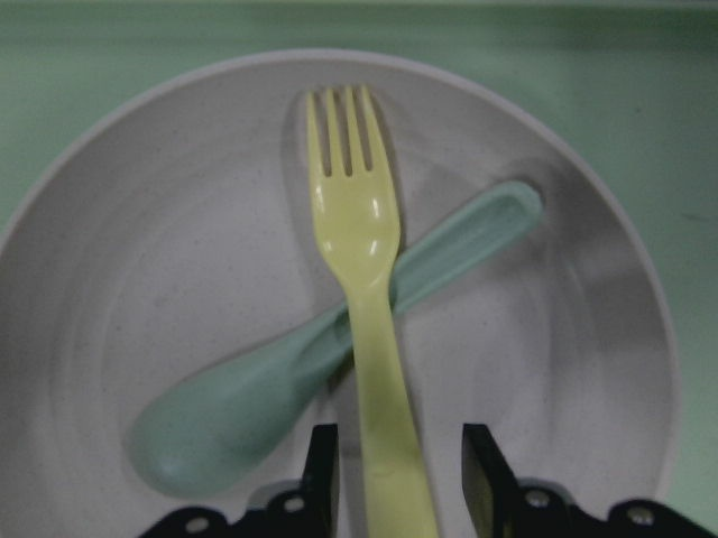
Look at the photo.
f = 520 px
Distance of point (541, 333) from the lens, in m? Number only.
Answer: 0.167
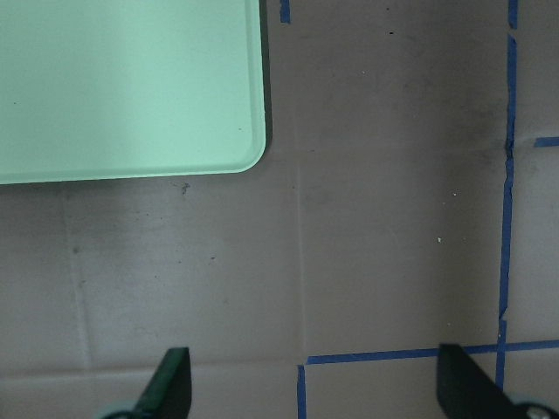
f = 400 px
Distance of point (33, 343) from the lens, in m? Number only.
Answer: 0.455
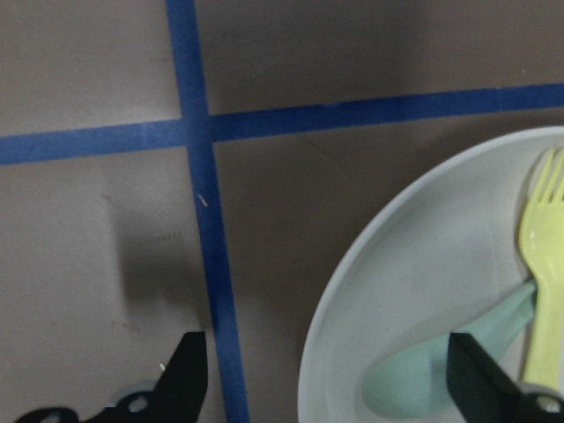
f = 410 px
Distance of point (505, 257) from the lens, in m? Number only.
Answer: 0.192
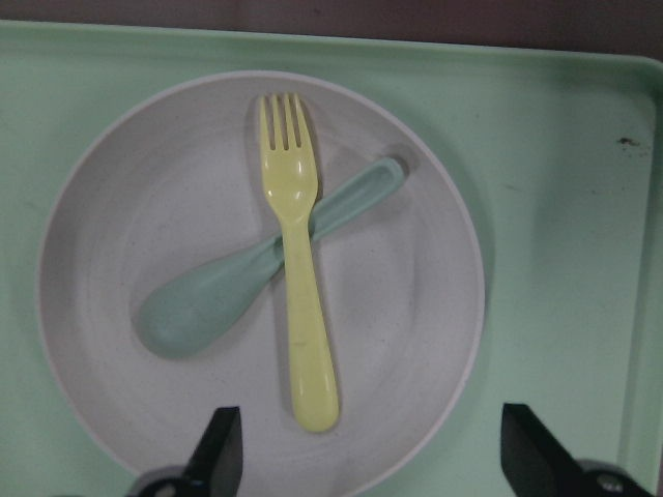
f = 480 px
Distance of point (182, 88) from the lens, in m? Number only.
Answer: 0.203
